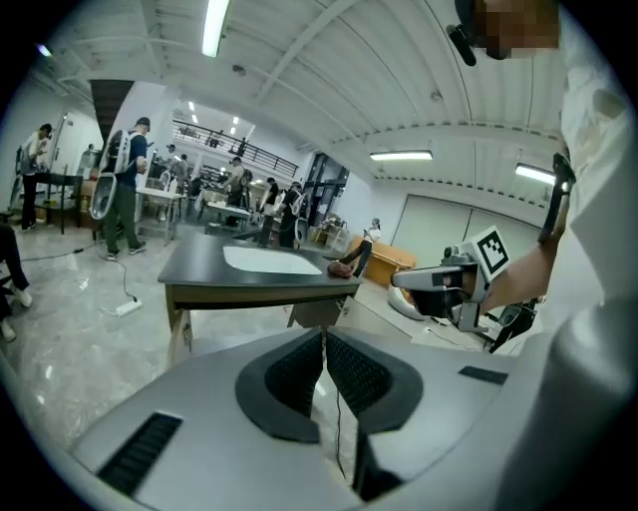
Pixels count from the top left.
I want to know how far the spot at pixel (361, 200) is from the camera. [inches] 183.2 in.
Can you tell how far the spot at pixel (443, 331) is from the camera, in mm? 1919 mm.
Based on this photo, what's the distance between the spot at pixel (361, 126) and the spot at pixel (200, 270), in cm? 313.8 cm.
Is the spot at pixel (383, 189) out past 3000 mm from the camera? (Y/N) Y.
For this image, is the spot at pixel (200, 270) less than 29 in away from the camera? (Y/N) Y.
